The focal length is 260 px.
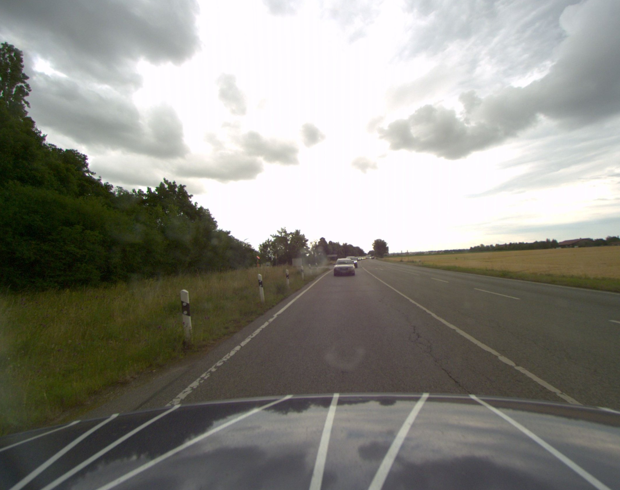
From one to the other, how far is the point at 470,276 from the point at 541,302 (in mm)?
11003

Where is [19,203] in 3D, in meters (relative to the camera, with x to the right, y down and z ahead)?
(-13.18, -1.82, 13.84)

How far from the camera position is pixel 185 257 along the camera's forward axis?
2421 centimetres

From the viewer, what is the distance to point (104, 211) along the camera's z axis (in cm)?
1546

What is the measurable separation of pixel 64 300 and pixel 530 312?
15612 mm

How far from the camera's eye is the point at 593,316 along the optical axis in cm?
582

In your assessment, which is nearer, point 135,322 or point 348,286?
point 135,322

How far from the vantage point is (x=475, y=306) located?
768 centimetres

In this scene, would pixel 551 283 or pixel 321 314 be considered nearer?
pixel 321 314

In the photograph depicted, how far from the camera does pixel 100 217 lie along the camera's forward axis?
1633 centimetres

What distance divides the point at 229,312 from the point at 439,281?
39.9 ft

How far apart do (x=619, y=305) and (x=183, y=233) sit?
84.1ft

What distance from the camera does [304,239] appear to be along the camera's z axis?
7254 centimetres

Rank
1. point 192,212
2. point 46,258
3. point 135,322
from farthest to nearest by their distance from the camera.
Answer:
point 192,212, point 46,258, point 135,322

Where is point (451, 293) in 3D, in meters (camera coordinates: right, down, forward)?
(6.07, 2.06, 10.54)

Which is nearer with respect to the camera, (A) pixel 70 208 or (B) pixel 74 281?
(B) pixel 74 281

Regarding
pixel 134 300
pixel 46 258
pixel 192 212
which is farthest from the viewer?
pixel 192 212

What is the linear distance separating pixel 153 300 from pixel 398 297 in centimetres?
929

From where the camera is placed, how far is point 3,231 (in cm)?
1294

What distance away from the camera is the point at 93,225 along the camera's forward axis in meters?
15.4

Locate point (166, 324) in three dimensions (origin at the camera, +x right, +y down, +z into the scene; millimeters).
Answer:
(-3877, 2217, 7627)

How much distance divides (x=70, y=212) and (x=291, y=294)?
466 inches

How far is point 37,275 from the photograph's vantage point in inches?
542
